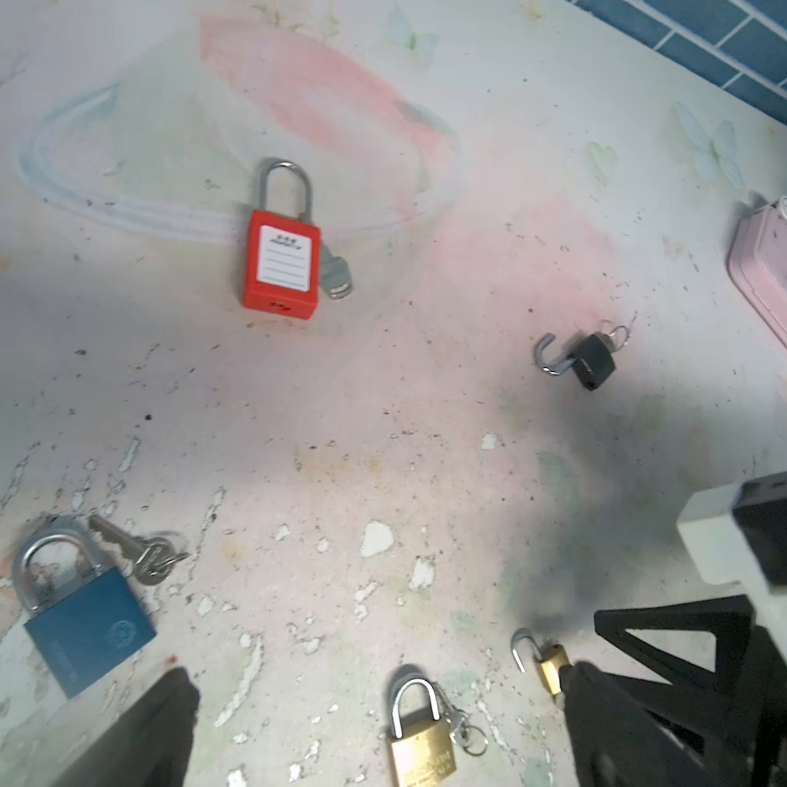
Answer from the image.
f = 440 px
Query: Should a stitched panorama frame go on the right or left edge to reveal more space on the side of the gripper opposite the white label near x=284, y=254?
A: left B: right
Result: B: right
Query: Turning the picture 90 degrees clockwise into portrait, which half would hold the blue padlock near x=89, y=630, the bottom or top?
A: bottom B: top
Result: B: top
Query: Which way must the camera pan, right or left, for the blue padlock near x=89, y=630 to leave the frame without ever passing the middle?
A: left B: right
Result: B: right
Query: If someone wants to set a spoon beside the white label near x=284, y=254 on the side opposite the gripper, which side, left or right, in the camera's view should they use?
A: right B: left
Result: B: left
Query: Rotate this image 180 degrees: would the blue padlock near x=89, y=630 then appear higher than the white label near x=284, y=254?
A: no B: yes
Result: B: yes
